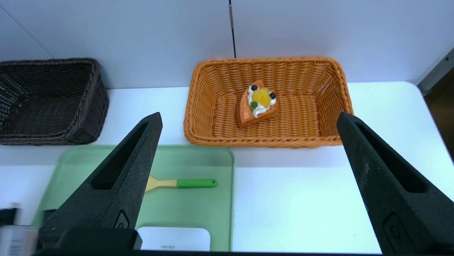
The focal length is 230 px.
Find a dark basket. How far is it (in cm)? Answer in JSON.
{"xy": [54, 99], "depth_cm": 57.8}
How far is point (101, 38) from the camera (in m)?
0.452
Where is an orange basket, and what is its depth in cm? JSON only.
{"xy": [305, 79], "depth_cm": 48.9}
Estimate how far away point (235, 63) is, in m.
0.478
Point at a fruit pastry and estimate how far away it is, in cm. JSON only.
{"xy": [257, 109], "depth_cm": 44.8}
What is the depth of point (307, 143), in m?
0.374
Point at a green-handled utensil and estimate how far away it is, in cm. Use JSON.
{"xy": [205, 182], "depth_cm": 43.3}
